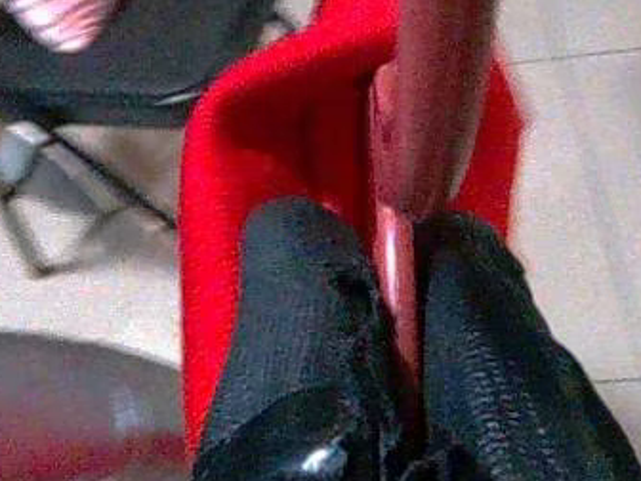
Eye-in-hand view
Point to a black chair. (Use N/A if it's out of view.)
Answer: (x=134, y=27)
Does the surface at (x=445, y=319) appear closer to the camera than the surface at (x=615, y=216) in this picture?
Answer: yes
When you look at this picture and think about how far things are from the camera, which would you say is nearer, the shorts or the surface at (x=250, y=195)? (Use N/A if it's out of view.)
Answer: N/A
